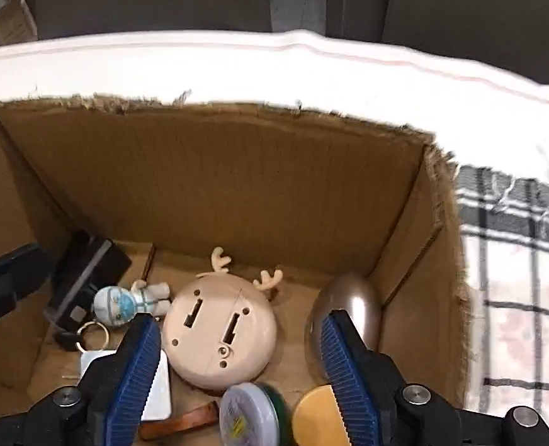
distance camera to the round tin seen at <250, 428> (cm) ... 17.2
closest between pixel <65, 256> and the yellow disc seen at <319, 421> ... yellow disc seen at <319, 421>
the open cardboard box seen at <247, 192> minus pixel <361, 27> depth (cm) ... -127.7
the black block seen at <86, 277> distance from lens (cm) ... 23.2
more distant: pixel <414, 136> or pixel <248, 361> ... pixel <248, 361>
